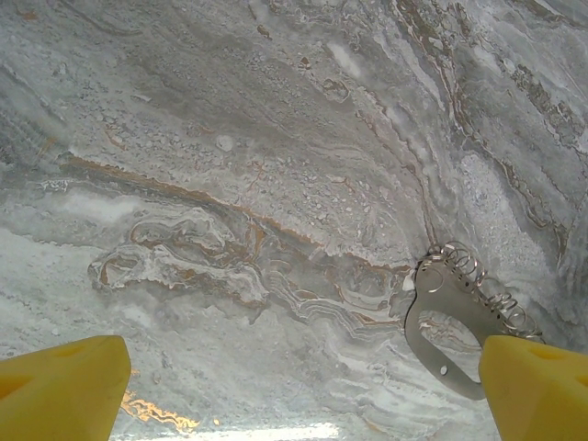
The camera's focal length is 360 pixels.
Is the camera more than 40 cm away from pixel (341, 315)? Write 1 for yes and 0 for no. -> 0
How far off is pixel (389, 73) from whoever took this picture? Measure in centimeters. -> 28.4
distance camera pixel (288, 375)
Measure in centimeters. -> 24.2
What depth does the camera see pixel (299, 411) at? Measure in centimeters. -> 24.4
